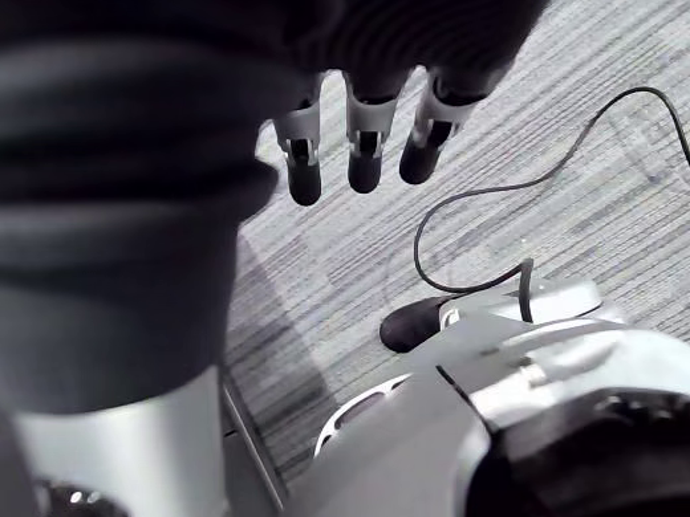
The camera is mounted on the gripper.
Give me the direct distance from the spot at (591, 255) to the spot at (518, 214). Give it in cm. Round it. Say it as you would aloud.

Eleven centimetres.

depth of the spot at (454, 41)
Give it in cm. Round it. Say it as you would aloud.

Eight centimetres.

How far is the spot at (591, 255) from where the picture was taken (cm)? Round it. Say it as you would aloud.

Fifty-nine centimetres.

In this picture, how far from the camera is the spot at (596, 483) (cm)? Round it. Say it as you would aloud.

Eight centimetres.

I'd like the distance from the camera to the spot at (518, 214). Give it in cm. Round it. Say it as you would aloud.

Sixty-two centimetres.

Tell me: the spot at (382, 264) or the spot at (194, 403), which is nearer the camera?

The spot at (194, 403).

